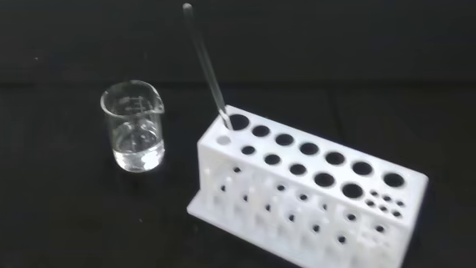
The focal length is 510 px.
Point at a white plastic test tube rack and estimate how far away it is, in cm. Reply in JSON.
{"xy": [327, 205], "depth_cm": 50.8}
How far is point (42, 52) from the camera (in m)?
0.850
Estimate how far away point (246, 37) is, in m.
0.869
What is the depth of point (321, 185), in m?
0.513
